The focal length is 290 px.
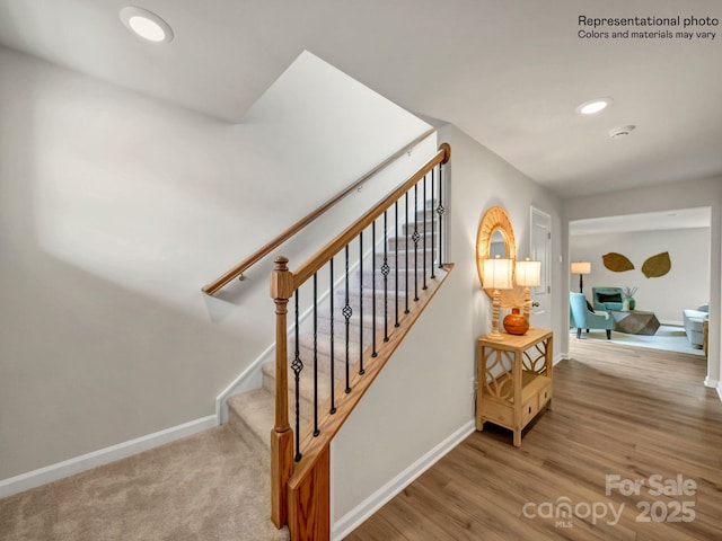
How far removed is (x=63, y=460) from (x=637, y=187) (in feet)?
19.5

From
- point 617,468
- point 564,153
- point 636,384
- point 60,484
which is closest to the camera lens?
point 60,484

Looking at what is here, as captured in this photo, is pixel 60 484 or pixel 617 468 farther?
pixel 617 468

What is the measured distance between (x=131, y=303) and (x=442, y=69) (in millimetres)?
2274

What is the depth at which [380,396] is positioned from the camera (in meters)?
1.58

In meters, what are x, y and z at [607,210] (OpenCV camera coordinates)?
(3.35, -0.82, 3.90)

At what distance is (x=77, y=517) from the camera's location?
4.33ft

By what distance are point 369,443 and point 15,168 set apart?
2302 mm

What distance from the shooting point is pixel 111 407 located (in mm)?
1691

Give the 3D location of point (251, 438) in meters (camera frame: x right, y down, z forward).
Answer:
(-0.67, 1.03, 1.75)

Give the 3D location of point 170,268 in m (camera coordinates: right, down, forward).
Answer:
(-1.25, -0.01, 1.89)

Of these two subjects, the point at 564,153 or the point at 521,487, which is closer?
the point at 521,487

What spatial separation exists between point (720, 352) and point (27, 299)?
5.90 m

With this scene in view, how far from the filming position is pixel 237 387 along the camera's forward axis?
214cm

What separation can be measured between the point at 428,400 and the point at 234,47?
229 cm

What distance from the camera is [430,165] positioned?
198 centimetres

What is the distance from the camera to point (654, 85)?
167 centimetres

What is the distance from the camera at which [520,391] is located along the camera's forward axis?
2.14 meters

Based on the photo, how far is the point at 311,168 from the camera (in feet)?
8.48

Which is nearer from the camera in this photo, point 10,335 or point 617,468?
point 10,335

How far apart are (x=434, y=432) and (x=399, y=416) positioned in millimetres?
457

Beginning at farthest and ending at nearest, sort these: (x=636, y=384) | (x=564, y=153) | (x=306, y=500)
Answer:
(x=636, y=384) → (x=564, y=153) → (x=306, y=500)

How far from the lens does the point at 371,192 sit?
10.4ft
